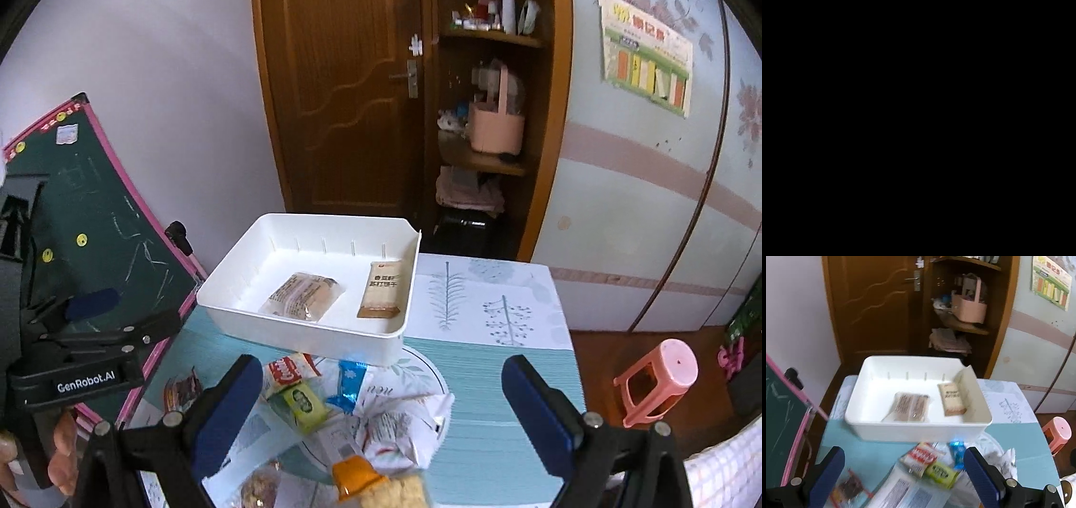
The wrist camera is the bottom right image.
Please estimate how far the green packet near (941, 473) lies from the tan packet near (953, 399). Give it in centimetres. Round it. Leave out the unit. 22
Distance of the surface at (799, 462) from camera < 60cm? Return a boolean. False
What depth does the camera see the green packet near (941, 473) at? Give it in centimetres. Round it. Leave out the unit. 28
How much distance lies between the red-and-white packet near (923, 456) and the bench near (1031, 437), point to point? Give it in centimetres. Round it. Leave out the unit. 35
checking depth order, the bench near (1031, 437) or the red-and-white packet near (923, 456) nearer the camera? red-and-white packet
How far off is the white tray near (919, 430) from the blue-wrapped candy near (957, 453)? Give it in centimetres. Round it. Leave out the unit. 10
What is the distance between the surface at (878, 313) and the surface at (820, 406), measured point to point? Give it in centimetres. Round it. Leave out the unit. 96
